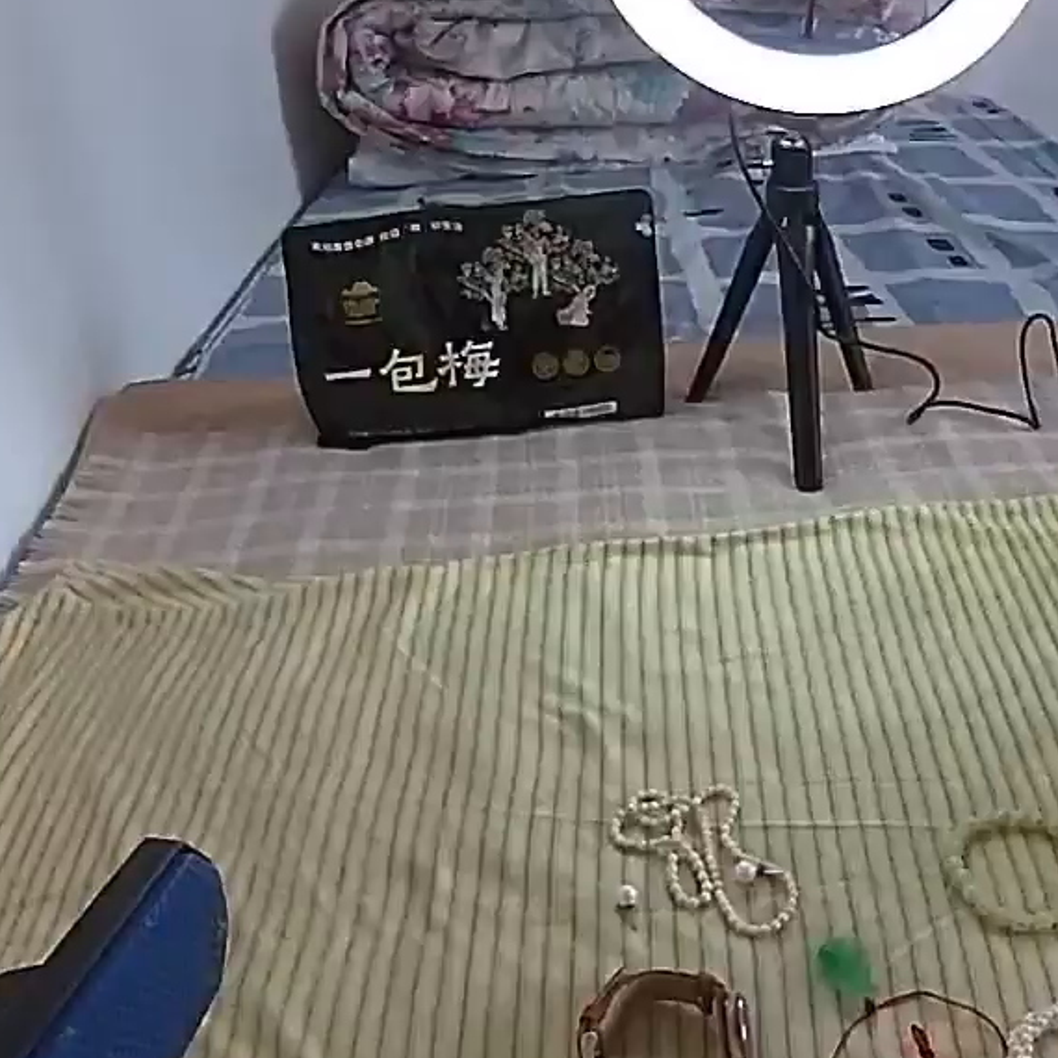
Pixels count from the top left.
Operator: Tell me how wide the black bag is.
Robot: 14.8 cm.
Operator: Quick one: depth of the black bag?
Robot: 69.8 cm.
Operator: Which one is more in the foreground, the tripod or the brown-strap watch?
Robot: The brown-strap watch.
